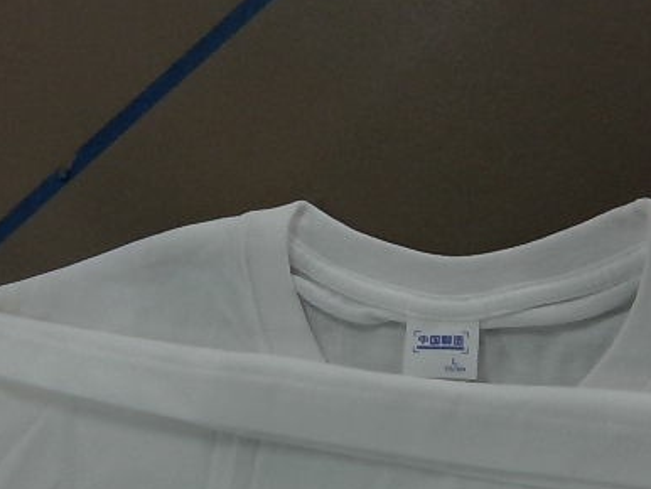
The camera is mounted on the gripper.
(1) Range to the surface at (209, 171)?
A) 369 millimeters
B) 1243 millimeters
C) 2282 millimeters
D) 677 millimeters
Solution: A) 369 millimeters
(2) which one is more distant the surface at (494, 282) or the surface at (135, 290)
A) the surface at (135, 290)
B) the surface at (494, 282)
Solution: A) the surface at (135, 290)
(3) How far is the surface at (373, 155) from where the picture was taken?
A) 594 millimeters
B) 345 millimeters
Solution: B) 345 millimeters
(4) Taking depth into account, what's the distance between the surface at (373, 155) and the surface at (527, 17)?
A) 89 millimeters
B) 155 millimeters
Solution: A) 89 millimeters
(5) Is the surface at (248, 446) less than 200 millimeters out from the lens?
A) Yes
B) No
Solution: B) No
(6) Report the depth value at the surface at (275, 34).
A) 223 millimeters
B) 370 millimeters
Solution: B) 370 millimeters
